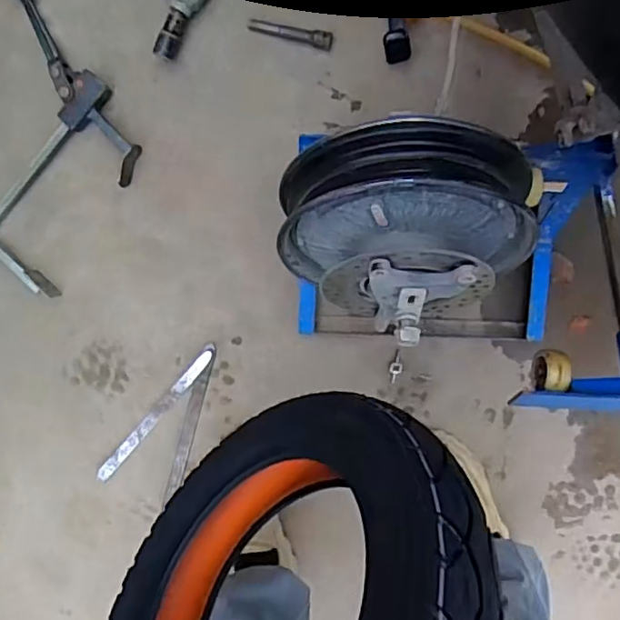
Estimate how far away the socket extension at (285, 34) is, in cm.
84.8
